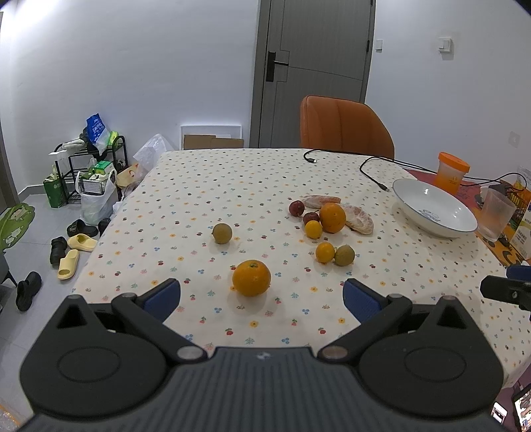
Going to the small yellow fruit at (325, 252) after the orange-lidded cup, would the gripper head left or right?
left
Would a camera move just long enough to touch the orange-lidded cup be too short to touch the small yellow fruit at (325, 252)?
no
Horizontally speaking, is the orange-lidded cup between the small yellow fruit at (325, 252) and the right edge of the image?
yes
Which way, left or right, is the correct direction to pan the camera to centre the plate at (435, 210)?
right
If you cropped rows off the bottom of the photo one at a time, which of the small yellow fruit at (325, 252) or the orange-lidded cup would disappear first?
the small yellow fruit
